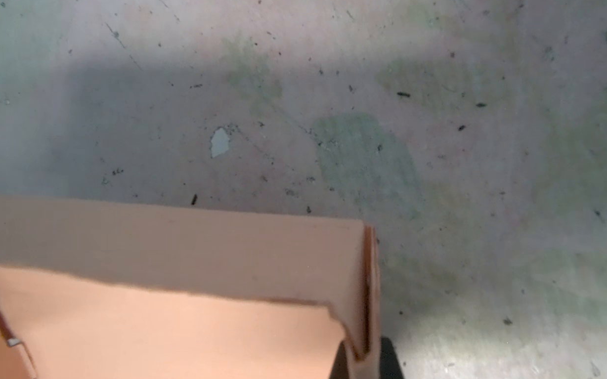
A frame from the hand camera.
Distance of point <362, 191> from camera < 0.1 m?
No.

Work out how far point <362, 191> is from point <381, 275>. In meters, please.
Approx. 0.031 m.

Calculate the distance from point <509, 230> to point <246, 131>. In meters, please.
Approx. 0.110 m.

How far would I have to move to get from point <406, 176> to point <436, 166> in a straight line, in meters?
Approx. 0.011 m.

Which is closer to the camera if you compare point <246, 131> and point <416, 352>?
Point <416, 352>.

